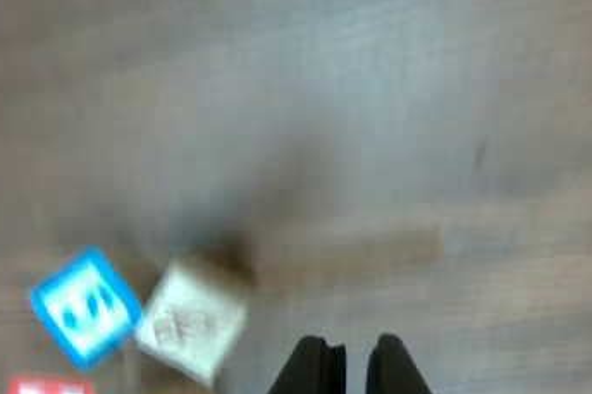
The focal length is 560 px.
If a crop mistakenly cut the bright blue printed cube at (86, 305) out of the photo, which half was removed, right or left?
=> Left
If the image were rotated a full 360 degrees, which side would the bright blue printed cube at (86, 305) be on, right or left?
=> Left
